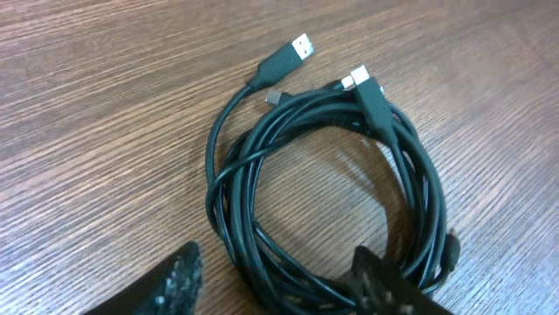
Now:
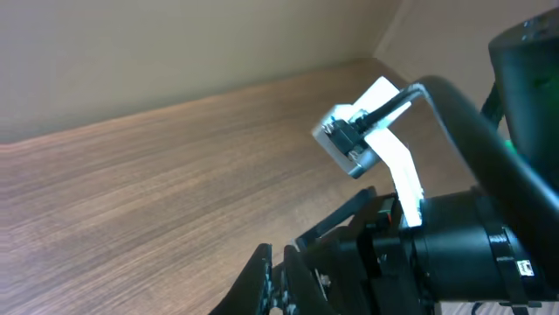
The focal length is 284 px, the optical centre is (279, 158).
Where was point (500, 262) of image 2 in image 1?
moved
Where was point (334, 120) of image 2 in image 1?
moved
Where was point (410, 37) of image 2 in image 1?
out of view
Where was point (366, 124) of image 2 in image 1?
moved
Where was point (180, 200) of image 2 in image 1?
[216, 14]
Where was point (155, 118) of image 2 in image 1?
out of view
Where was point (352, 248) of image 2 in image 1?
moved
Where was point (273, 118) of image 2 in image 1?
out of view
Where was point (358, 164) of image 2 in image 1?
moved
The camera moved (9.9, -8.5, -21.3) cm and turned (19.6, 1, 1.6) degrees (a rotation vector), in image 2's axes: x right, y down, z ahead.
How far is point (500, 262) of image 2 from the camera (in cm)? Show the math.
Same point in image 1: it moved, so can't triangulate
Estimated depth ≈ 12.4 cm
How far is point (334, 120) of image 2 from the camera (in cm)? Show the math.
Same point in image 1: it moved, so can't triangulate
Estimated depth ≈ 15.9 cm
